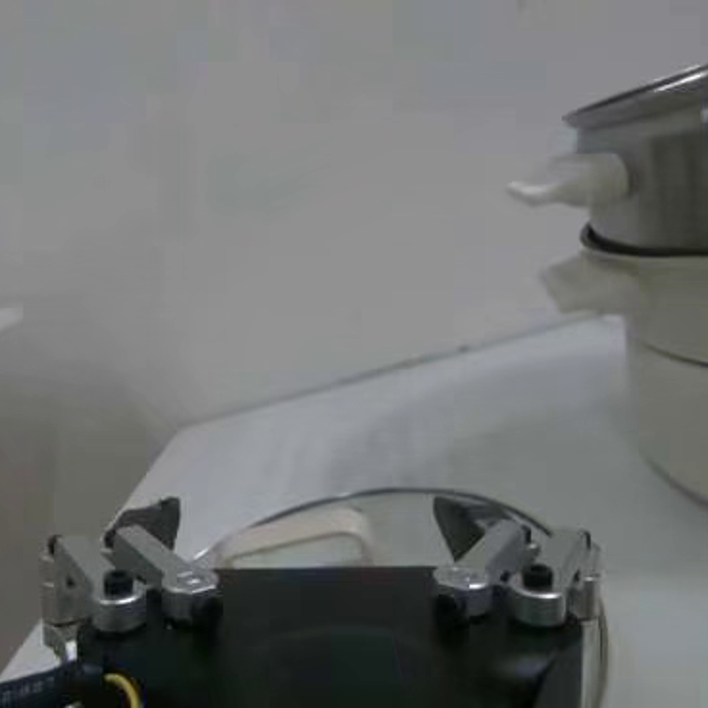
1. How far away from the viewer does the handle @ column 580, row 179 sit (inches)?
12.4 inches
2. How big is the handle @ column 580, row 179 along its longest side (inches)?
2.4 inches
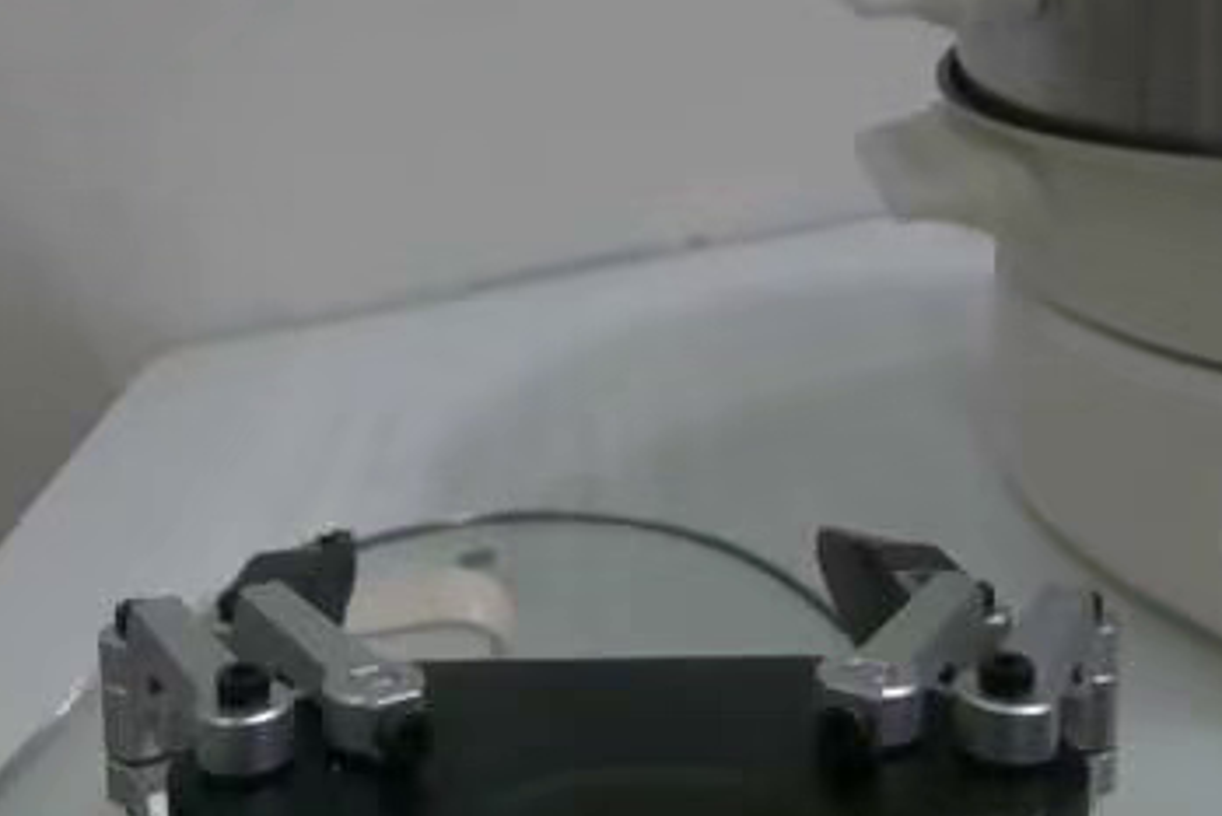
3. How far away from the viewer does the handle @ column 950, row 176 sit (inches)?
13.3 inches
